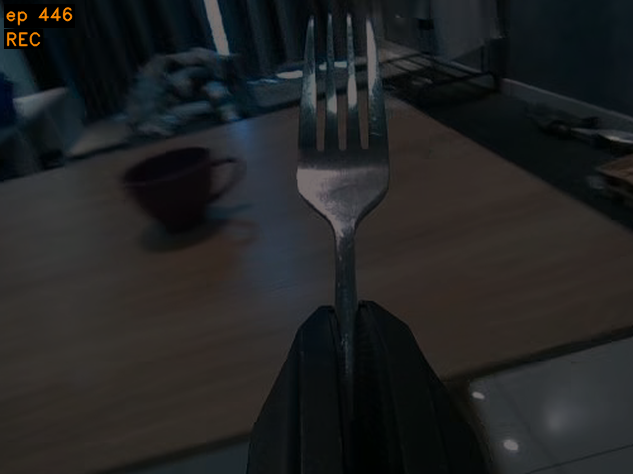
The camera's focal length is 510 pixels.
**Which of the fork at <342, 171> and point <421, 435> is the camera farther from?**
fork at <342, 171>

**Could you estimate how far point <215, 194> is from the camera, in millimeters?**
547

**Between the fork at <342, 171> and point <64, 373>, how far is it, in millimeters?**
294

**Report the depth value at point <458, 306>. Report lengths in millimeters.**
326

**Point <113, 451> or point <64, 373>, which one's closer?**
point <113, 451>

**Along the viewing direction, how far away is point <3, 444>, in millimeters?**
290

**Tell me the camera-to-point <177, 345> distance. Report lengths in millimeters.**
343

